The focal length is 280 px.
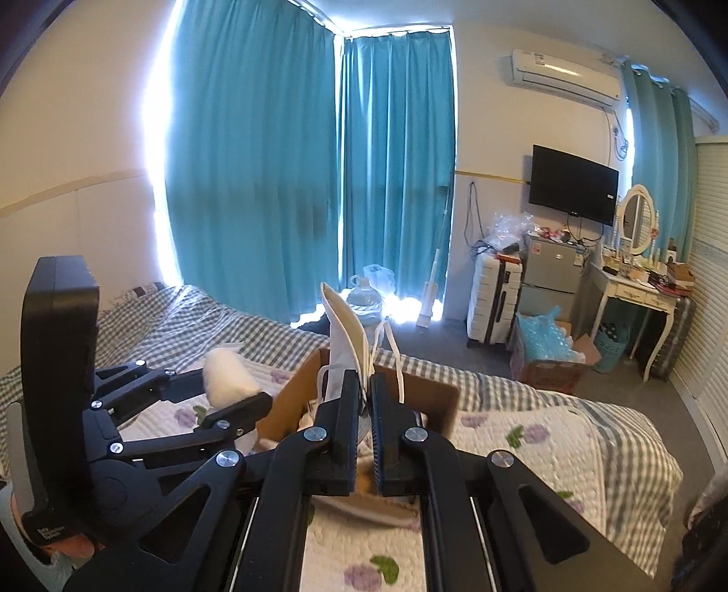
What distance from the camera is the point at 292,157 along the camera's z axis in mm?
1556

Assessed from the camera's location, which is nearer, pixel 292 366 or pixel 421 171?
pixel 292 366

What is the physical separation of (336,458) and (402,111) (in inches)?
92.31

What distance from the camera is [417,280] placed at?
89.36 inches

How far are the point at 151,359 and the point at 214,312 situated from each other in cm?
30.0

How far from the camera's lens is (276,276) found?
5.536 feet

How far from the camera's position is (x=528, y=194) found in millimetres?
1623

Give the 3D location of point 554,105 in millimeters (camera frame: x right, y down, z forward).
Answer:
(1372, -1437, 1258)

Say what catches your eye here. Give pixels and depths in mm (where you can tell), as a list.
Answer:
- folded white face mask (343,337): 137 mm
- open cardboard box (391,378)

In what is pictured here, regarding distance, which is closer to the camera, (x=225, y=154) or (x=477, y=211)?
(x=225, y=154)

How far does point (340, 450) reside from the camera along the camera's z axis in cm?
7.3

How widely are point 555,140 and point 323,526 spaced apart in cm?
230.4

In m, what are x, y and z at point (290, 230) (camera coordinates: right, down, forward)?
(-0.462, -0.484, 1.720)

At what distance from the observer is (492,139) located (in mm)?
1588

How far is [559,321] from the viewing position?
1.504m

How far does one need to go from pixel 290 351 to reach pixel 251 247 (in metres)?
1.045

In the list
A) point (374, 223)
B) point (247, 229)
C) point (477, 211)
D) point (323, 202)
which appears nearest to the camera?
point (247, 229)

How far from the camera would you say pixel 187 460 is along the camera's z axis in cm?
9.7
